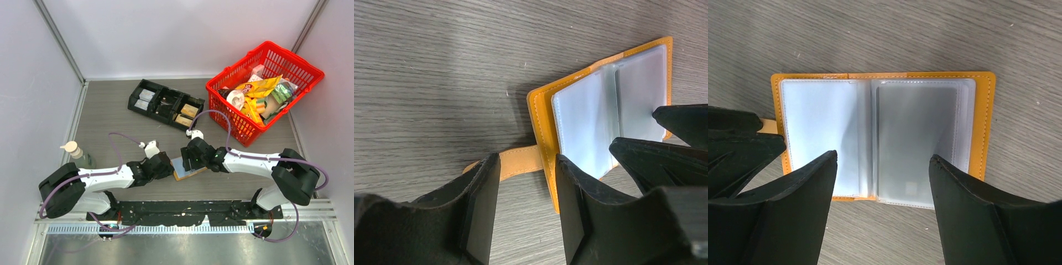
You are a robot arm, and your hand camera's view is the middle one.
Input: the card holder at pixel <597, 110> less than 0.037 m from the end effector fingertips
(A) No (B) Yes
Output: A
